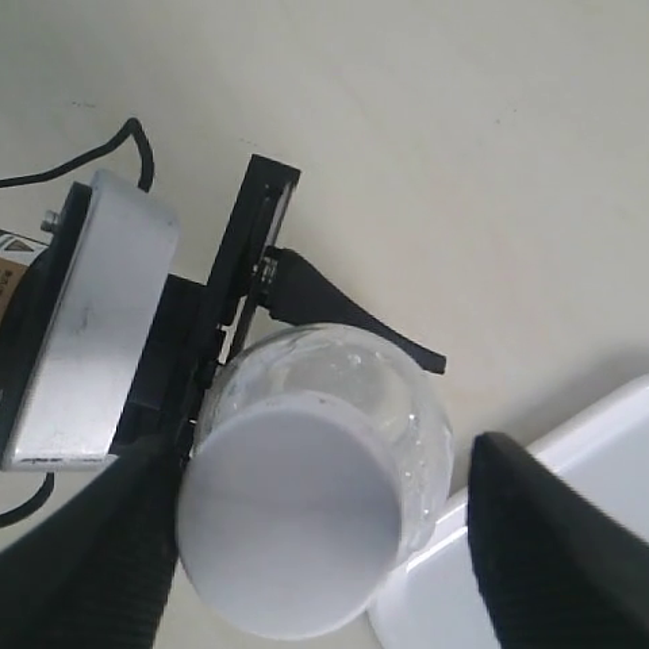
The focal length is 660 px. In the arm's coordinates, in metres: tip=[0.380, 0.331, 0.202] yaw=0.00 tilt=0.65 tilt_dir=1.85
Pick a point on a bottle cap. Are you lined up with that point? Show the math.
Bottle cap: pixel (295, 521)
Spot straight below the gripper: (329, 484)
Gap right in the image ~ -0.001 m
Gap up in the image ~ -0.005 m
Image right, in the arm's axes = (cos(yaw), sin(yaw)) = (cos(0.00), sin(0.00)) = (1.000, 0.000)
Image up, in the arm's axes = (-sin(yaw), cos(yaw)) = (0.000, 1.000)
Move = gap right * image right + gap up * image up = -0.001 * (1.000, 0.000) + (-0.005) * (0.000, 1.000) = (-0.001, -0.005) m
New position = tip + move = (0.380, 0.331) + (-0.001, -0.005) = (0.379, 0.326) m
Distance to move = sqrt((-0.001)**2 + (-0.005)**2) = 0.005 m
Lined up (within 0.02 m)? 0.005 < 0.02, so yes
